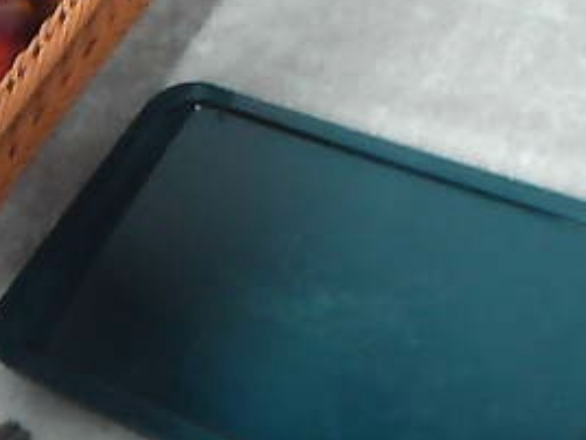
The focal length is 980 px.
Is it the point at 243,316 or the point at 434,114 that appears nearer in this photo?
the point at 243,316

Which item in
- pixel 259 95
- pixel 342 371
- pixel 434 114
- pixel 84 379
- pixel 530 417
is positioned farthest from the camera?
pixel 259 95

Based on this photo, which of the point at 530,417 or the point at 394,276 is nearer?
the point at 530,417

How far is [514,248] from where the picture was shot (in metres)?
0.40

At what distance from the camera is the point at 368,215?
1.417ft

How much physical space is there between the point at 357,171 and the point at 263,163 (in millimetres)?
46

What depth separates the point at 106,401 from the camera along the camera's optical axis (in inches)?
16.24

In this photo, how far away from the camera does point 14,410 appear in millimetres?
428

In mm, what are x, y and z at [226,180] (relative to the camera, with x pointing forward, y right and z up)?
(462, -31, 18)

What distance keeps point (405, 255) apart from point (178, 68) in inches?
6.69

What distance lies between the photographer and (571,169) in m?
0.42

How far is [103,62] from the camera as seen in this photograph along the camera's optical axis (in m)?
0.52

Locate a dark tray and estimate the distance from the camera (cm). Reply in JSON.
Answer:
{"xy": [357, 327], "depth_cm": 40.4}

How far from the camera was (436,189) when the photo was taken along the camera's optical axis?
0.43m

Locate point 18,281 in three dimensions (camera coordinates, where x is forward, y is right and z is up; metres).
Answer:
(0.455, -0.121, -0.027)

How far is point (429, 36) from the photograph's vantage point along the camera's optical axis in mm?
483

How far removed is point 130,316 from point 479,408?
157 millimetres

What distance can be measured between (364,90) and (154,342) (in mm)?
155
